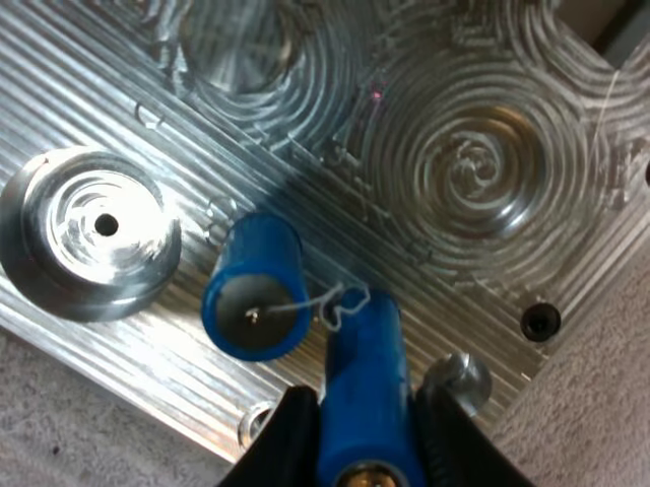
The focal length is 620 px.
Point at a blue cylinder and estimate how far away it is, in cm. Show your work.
Position in the image: (258, 271)
Endpoints: (207, 287), (305, 287)
Span in the image = 305 - 207 = 98 px
Physical span ~ 1.6 cm
Distance = focal length * physical span / span in the image = 620 * 1.6 / 98 = 10.1 cm
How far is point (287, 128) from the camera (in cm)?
14.5
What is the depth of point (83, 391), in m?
0.214
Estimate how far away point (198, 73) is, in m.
0.141
